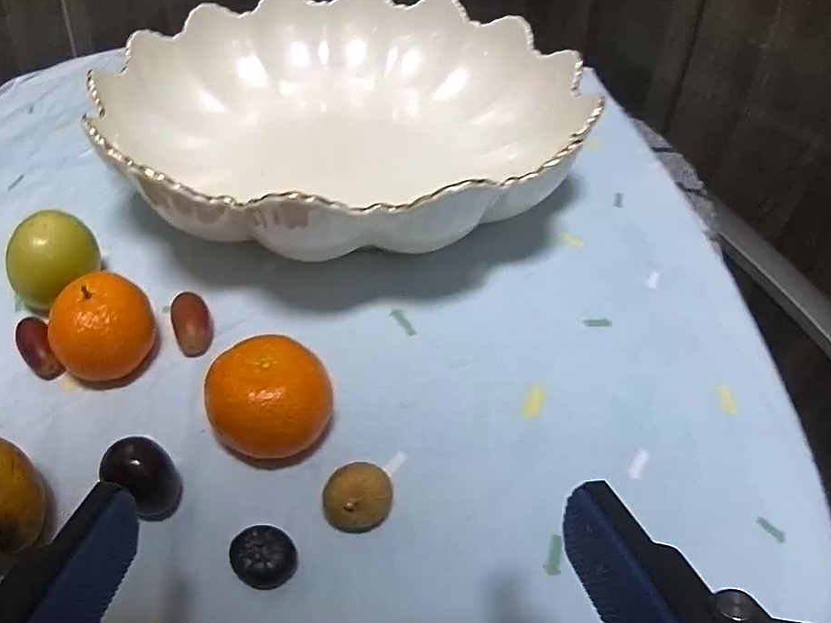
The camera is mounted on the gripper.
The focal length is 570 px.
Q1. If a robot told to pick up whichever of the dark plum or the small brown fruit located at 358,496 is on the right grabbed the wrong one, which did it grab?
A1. the dark plum

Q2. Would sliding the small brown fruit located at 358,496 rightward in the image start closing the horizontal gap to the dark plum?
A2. no

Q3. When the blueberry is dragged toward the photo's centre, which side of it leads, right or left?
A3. right

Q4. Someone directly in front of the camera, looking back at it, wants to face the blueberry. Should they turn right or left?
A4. right

